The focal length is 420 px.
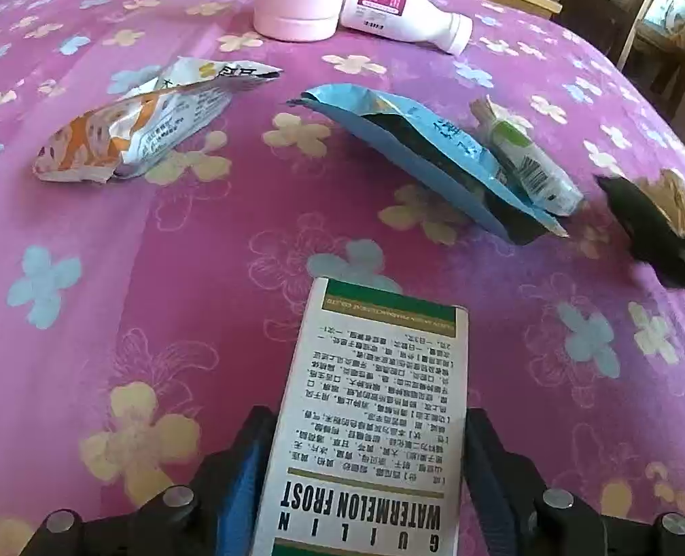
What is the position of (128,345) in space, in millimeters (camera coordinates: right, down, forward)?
(-76, 22, 133)

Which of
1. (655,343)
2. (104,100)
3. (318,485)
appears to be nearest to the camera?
(318,485)

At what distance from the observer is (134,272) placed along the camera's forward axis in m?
0.150

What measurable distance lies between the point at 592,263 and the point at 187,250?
0.203 metres

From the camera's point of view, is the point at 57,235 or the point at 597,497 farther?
the point at 57,235

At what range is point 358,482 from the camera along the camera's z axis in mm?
92

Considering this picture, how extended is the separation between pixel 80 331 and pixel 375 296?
10.7 cm

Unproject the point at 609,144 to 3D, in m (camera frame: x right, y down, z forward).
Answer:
(0.234, -0.126, 0.305)

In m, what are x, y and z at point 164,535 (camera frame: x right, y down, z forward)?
(-0.034, 0.046, 0.061)

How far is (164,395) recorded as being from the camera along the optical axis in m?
0.125

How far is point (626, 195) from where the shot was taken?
0.187 m

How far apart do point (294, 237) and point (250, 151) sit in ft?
0.203

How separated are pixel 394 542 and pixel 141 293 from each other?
122 mm

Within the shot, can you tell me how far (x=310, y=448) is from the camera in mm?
96

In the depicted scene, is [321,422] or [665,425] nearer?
[321,422]

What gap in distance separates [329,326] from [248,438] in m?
0.039

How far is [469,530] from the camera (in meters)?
0.114

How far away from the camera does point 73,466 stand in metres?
0.104

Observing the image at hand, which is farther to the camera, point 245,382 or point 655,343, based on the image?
point 655,343

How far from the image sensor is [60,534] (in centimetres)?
5.7

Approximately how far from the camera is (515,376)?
0.151 m

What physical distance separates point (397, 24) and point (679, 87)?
1.501 m

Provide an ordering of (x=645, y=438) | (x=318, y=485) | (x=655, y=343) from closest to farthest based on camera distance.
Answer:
(x=318, y=485), (x=645, y=438), (x=655, y=343)
